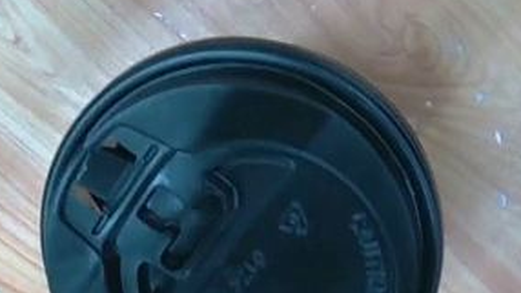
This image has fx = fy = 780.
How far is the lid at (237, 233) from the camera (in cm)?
16.7
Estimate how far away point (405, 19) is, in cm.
24.5
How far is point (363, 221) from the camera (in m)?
0.16
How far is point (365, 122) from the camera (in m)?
0.16
